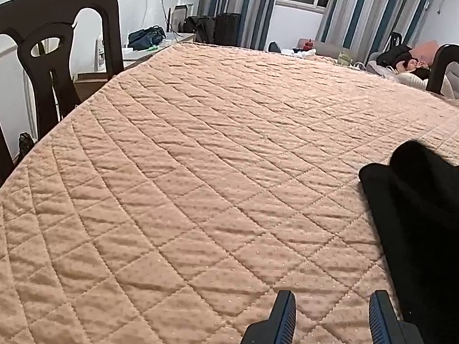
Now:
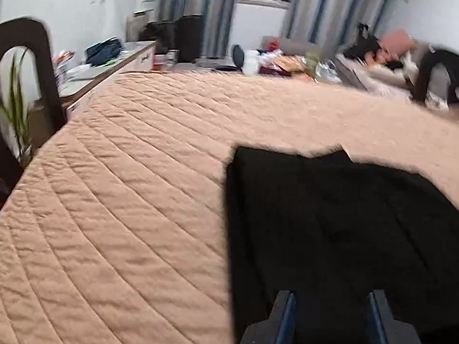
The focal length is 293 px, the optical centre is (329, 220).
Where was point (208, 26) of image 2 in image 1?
[246, 25]
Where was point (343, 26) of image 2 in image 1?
[378, 35]
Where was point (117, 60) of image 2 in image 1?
[158, 47]
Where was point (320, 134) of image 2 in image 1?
[341, 95]
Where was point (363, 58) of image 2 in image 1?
[395, 67]
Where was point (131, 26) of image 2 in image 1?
[173, 17]
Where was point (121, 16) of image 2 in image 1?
[164, 7]
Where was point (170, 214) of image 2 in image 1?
[223, 113]
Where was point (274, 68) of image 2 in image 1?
hidden
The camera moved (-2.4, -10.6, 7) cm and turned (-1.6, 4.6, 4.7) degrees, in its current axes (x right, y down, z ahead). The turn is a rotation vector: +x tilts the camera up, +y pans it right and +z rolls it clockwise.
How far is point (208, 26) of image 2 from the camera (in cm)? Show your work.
In image 1: (246, 25)
Lens distortion: too large to triangulate
Estimated depth ~ 304.1 cm
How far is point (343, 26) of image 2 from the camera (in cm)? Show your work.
In image 1: (378, 35)
Lens distortion: too large to triangulate
Estimated depth ~ 358.1 cm
